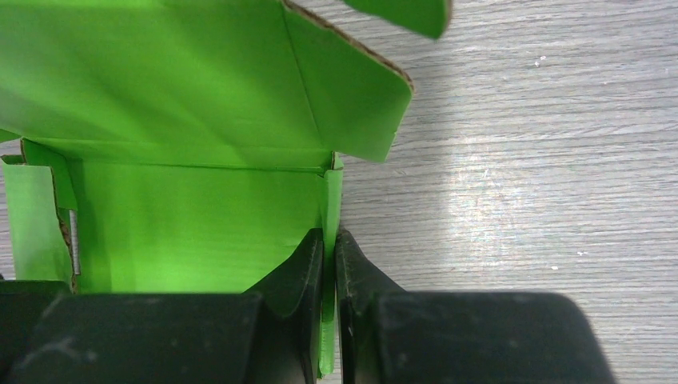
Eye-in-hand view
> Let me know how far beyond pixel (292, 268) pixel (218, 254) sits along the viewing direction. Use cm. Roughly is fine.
6
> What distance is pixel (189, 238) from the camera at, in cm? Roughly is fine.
16
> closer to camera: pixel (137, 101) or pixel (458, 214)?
pixel (137, 101)
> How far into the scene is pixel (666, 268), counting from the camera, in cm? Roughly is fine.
14
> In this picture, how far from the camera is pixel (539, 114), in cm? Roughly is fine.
14
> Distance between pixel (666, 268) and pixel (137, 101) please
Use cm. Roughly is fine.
21
